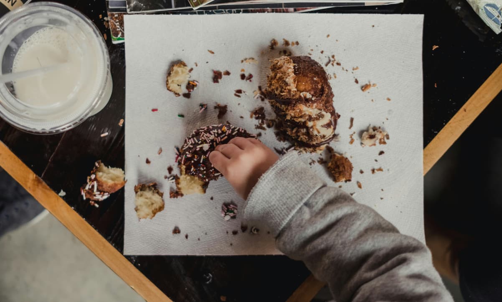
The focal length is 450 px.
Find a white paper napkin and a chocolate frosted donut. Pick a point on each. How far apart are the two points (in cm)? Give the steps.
White paper napkin: at (248, 39), depth ≈ 43.2 cm
Chocolate frosted donut: at (302, 102), depth ≈ 39.1 cm
Gap across the image ≈ 8.1 cm
Depth gap = 43.2 − 39.1 = 4.1 cm
Distance = √(gap across the image² + depth gap²) = √(8.1² + 4.1²) = 9.1 cm
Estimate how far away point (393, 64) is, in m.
0.436
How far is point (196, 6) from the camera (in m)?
0.423
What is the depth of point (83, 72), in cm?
38.3
